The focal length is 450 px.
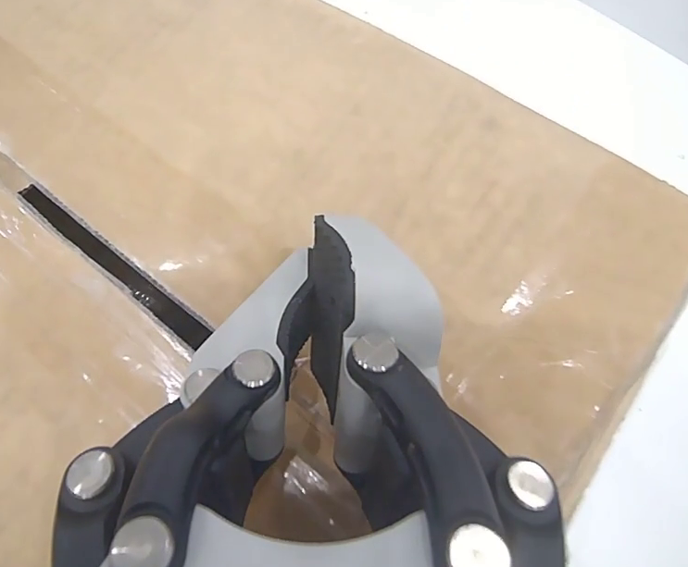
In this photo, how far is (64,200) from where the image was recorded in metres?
0.130

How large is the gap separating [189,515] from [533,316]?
94mm

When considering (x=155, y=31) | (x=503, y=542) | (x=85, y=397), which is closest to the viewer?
(x=503, y=542)

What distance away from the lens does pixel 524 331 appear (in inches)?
4.66

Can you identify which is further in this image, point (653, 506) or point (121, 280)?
point (653, 506)

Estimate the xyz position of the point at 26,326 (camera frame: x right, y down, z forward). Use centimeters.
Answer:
(-8.7, 1.2, 11.5)

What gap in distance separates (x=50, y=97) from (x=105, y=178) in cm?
4.5

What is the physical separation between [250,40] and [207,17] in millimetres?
22

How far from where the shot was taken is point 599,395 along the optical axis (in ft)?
0.377

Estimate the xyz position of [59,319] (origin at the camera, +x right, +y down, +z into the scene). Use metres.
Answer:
(-0.078, 0.010, 0.115)

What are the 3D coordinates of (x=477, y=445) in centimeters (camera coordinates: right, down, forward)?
(2.2, 2.8, 8.0)

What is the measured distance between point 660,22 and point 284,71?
153.1cm

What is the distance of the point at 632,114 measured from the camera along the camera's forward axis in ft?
1.106

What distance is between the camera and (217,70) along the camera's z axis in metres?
0.148

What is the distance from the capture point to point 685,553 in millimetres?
247

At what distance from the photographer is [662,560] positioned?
0.246 meters

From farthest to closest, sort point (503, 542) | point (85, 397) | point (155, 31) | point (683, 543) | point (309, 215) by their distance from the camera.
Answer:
point (683, 543), point (155, 31), point (309, 215), point (85, 397), point (503, 542)

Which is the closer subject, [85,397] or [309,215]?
[85,397]

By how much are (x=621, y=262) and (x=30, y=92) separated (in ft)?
0.657

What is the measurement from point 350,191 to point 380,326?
5.1 centimetres

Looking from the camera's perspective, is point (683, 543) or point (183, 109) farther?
point (683, 543)

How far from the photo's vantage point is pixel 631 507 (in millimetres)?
255

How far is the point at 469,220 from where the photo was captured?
5.02 inches
